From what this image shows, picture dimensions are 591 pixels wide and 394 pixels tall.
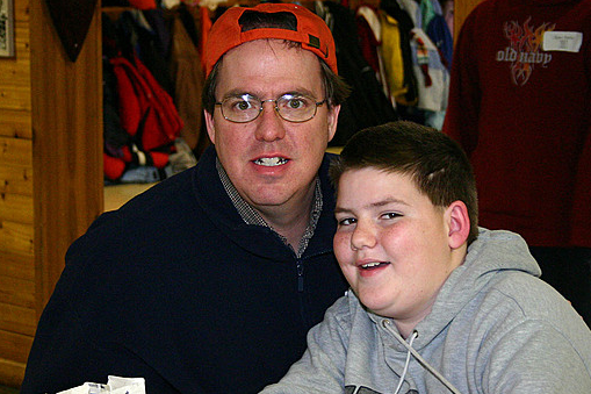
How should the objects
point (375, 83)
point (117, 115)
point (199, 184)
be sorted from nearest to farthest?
point (199, 184), point (117, 115), point (375, 83)

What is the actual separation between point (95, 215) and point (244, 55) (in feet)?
7.86

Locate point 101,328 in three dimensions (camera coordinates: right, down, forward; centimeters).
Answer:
(-33, 22, 193)

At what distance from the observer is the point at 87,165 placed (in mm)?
4189

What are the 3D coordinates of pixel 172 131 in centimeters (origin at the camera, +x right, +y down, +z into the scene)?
(-85, -45, 782)

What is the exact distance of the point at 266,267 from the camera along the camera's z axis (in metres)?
1.99

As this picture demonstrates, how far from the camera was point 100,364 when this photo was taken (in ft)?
6.35

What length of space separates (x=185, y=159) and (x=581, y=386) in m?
6.47

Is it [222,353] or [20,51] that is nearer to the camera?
[222,353]

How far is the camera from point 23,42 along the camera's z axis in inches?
159

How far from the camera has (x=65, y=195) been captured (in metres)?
4.15

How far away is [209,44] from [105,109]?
18.2ft

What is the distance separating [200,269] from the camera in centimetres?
195

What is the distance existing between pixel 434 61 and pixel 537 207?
6.17 meters

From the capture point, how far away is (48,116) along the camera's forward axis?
13.3 ft

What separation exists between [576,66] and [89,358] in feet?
6.23

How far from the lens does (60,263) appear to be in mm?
4179

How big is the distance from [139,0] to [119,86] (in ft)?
2.40

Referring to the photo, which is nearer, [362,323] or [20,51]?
[362,323]

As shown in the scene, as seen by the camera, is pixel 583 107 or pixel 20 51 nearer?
pixel 583 107

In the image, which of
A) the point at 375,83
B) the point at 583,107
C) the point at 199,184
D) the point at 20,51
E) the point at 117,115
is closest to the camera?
the point at 199,184

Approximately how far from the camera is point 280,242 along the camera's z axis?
1.99 m

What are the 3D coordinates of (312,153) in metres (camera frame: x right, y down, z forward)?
(0.03, -0.08, 1.99)
